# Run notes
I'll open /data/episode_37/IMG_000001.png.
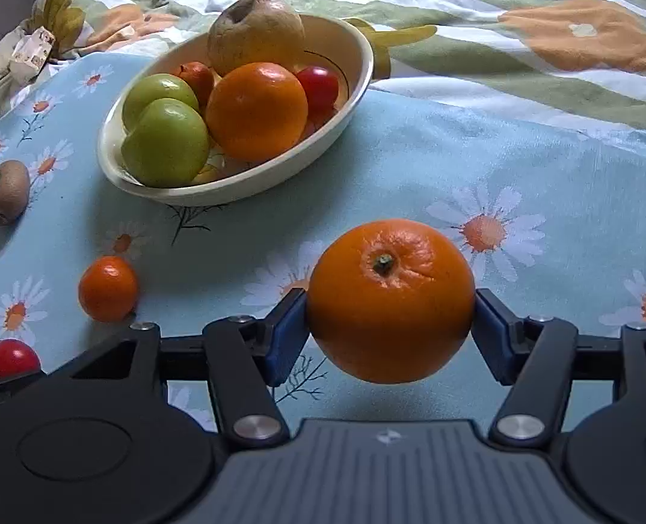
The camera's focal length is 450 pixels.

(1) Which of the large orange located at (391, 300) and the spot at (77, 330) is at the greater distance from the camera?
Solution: The spot at (77, 330).
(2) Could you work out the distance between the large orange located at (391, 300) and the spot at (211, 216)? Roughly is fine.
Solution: Approximately 170mm.
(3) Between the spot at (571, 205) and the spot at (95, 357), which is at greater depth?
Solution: The spot at (571, 205).
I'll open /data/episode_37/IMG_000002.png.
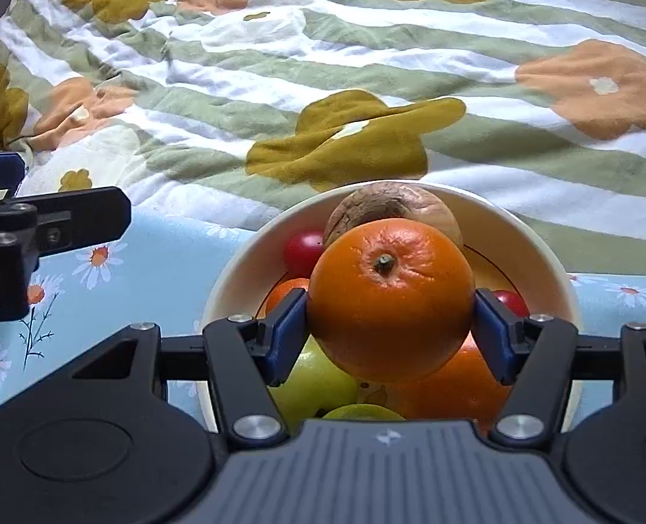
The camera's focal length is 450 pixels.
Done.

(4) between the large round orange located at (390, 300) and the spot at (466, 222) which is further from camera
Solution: The spot at (466, 222).
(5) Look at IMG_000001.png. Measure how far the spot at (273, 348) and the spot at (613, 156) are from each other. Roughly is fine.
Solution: Approximately 229mm.
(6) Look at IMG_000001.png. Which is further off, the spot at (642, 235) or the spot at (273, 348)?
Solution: The spot at (642, 235).
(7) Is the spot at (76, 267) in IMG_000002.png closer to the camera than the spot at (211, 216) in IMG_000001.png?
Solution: Nope.
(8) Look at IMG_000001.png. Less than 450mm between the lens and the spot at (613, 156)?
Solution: Yep.
